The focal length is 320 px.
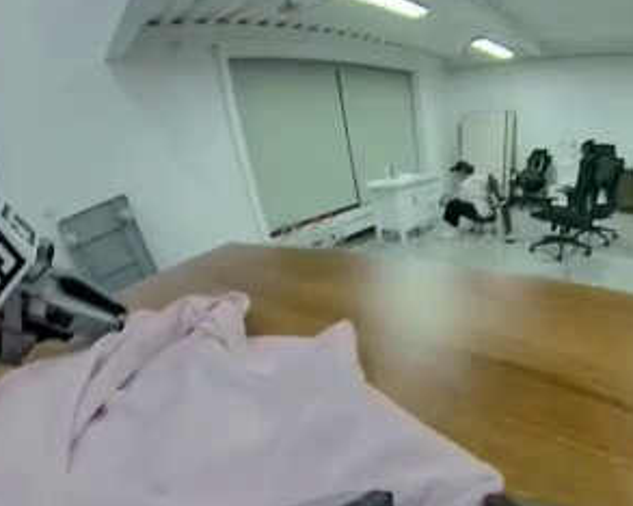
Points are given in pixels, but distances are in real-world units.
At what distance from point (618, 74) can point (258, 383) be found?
6.434 meters

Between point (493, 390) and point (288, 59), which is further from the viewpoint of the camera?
point (288, 59)

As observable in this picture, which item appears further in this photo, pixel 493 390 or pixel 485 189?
pixel 485 189

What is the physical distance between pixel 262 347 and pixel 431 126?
6.466 meters

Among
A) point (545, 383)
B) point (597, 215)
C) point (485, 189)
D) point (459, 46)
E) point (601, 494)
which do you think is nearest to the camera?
point (601, 494)

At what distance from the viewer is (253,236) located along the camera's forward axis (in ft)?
13.188

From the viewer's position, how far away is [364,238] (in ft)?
15.342

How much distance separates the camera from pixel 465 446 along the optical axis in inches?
4.43

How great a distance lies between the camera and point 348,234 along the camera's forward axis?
4727mm

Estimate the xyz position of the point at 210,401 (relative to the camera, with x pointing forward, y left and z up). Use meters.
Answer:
(0.184, 0.066, -0.082)

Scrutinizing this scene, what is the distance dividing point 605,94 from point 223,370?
20.947ft

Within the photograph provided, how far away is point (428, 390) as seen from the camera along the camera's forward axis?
0.156m

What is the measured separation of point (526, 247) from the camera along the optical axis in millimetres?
3127

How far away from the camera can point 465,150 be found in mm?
5869

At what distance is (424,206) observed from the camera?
4.380 metres

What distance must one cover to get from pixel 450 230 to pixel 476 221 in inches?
19.51

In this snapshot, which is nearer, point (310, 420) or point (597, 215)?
point (310, 420)

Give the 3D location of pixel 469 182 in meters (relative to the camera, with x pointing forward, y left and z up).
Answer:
(3.745, -1.799, 0.935)

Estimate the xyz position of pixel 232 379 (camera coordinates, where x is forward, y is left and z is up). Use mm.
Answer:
(203, 56, -76)

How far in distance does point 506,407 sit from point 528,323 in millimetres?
87

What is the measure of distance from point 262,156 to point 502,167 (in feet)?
13.491

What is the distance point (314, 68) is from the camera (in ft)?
14.780

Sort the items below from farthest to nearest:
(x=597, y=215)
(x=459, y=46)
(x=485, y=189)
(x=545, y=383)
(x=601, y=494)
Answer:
(x=459, y=46)
(x=485, y=189)
(x=597, y=215)
(x=545, y=383)
(x=601, y=494)
